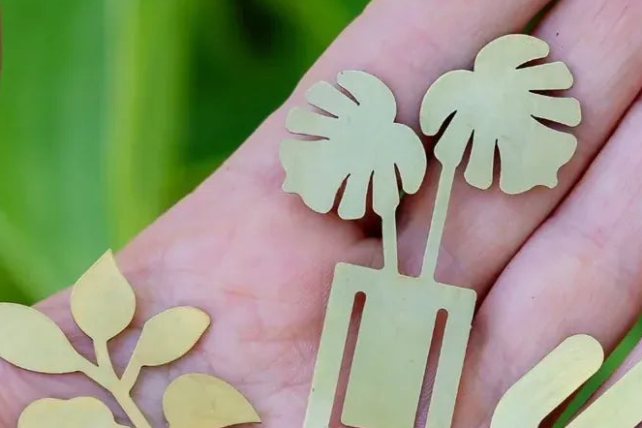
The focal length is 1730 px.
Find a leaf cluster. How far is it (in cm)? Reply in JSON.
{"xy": [88, 416], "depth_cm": 23.2}
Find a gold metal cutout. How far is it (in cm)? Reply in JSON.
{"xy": [385, 296], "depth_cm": 24.2}
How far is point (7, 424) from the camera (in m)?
0.231
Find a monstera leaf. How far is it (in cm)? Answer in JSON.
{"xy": [504, 115], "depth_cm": 24.1}
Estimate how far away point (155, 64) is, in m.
0.258
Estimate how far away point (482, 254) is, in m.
0.248
